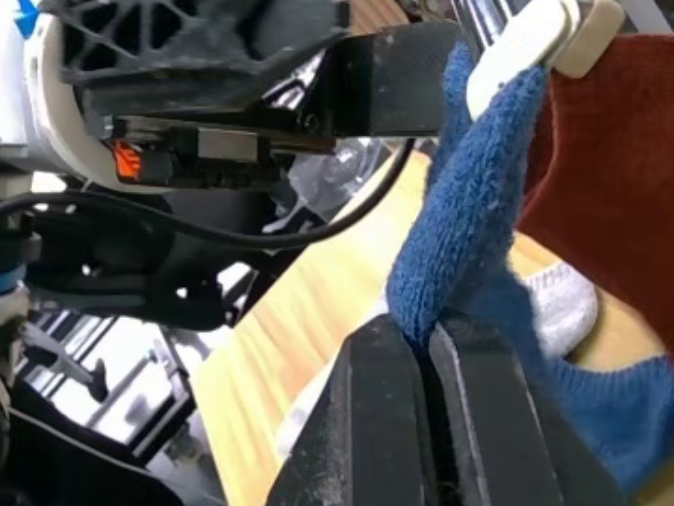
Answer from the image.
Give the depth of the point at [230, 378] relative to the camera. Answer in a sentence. The z-distance from the camera to the point at [230, 378] is 64.3cm.
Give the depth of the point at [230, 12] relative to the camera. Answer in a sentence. The z-distance from the camera to the point at [230, 12] is 12.7cm.
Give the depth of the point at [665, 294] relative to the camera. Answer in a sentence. The z-distance from the camera to the point at [665, 294] is 24.5cm.
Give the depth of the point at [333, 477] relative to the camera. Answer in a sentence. The z-distance from the camera to the point at [333, 477] is 6.5cm.
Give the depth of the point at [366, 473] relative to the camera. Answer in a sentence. The z-distance from the camera to the point at [366, 473] is 6.3cm.
